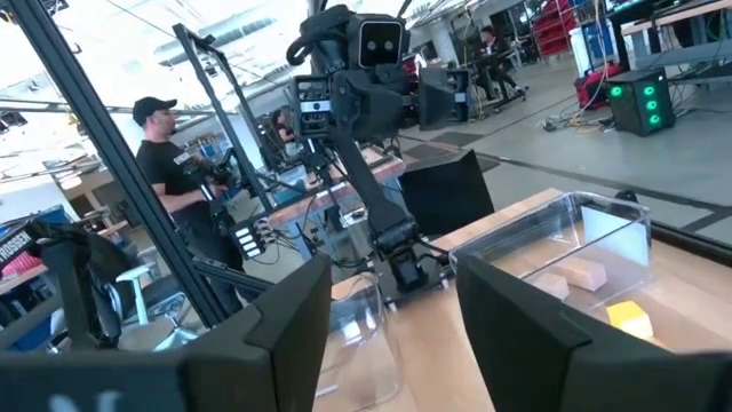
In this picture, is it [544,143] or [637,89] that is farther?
[544,143]

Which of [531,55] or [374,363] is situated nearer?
[374,363]

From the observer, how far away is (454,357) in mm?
506

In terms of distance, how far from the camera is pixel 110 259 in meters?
2.407

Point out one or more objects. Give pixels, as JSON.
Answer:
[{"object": "clear tray", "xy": [595, 223]}, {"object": "person", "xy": [172, 172]}]

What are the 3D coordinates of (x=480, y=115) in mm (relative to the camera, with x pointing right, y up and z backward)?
(1859, 1395, -5876)

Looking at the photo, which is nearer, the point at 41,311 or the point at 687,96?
the point at 41,311

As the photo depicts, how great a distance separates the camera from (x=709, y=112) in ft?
9.544

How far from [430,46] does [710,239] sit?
5.314 meters

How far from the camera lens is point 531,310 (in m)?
0.069

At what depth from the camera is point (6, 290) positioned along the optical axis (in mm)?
2698

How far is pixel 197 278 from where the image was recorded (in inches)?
25.23

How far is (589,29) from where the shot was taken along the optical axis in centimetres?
404.4

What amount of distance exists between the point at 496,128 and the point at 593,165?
2.363 meters

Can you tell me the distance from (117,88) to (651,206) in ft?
16.276

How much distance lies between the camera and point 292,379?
6.4 cm

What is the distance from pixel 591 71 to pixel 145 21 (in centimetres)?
494.4

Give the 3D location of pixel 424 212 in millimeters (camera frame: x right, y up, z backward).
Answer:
(448, -73, -2744)
